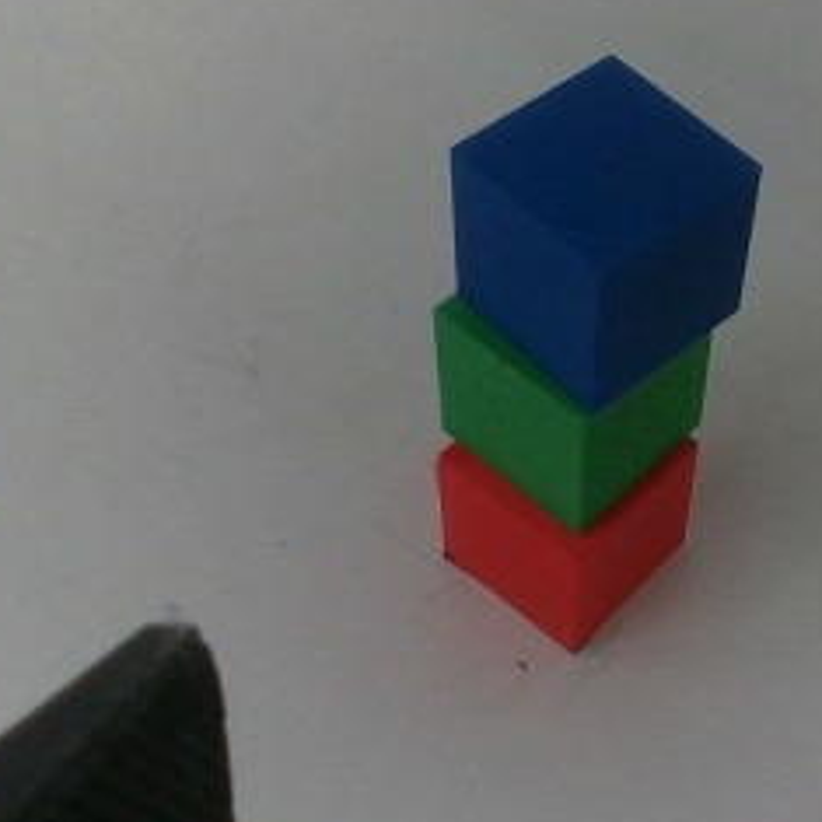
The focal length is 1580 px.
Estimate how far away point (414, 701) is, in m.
0.426
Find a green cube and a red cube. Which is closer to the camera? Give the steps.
Green cube: at (571, 452), depth ≈ 36.9 cm
Red cube: at (557, 571), depth ≈ 40.9 cm
Compare the depths: 36.9 < 40.9
Closer to the camera: green cube
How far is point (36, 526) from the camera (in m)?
0.452
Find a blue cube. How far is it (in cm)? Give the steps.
Position in the image: (603, 187)
Edge pixels: (499, 120), (709, 330)
Apparent span = sqrt((709 - 499)^2 + (330 - 120)^2) = 297 px
True span ≈ 6.9 cm
Depth = focal length * true span / apparent span = 1580 * 6.9 / 297 = 36.7 cm
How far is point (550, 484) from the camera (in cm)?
38.7
